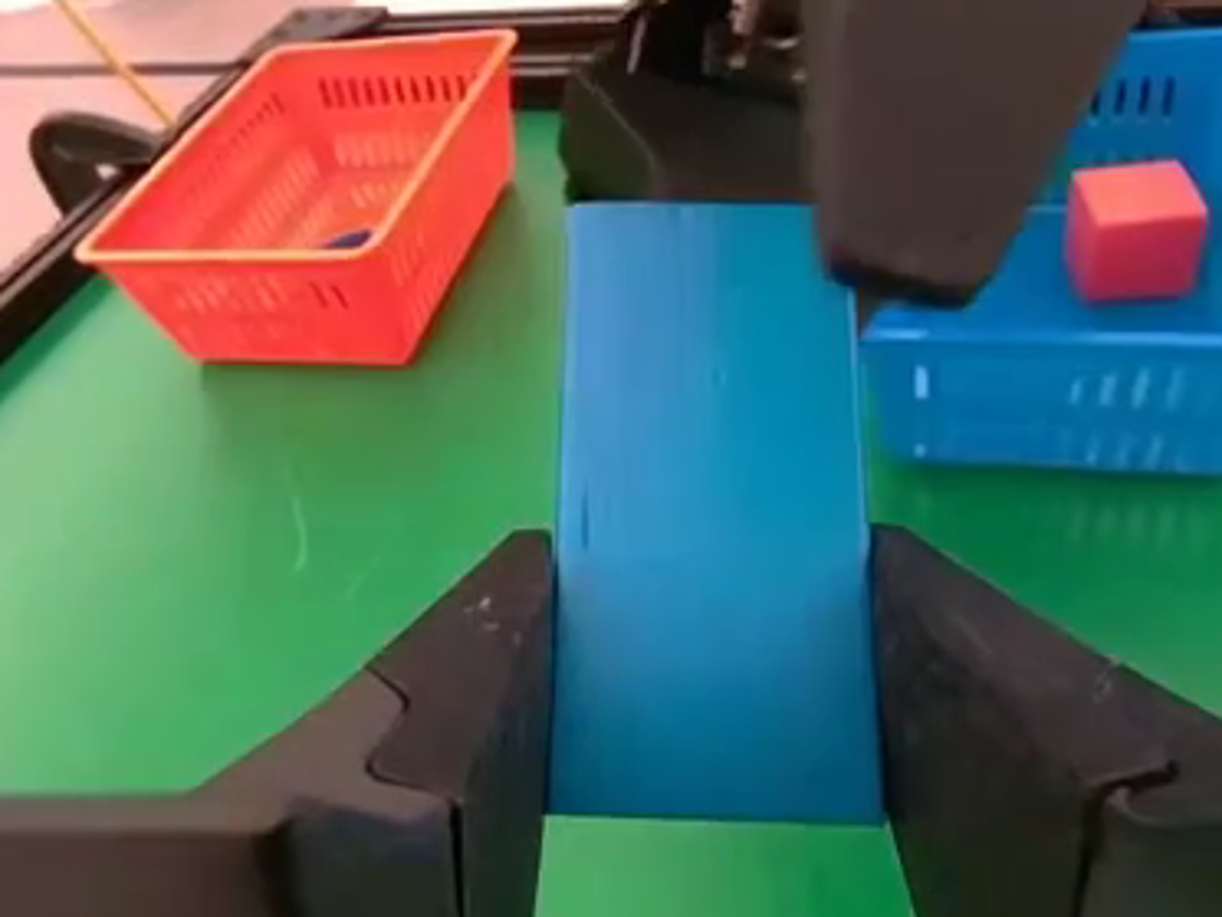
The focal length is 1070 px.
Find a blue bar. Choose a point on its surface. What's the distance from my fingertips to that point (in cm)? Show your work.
Where the fingertips would meet: at (702, 600), depth ≈ 11.0 cm
Blue bar: at (711, 501), depth ≈ 10.1 cm
Ahead = object depth - fingertip depth = 10.1 - 11.0 = -0.9 cm
Right of the fingertips ≈ 0.0 cm
Down from the fingertips ≈ -1.1 cm
Distance = sqrt(ahead^2 + right^2 + down^2) = sqrt((-0.9)^2 + 0.0^2 + (-1.1)^2) = 1.4 cm
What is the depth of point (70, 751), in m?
0.274
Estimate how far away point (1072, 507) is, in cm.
27.3
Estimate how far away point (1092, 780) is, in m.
0.061
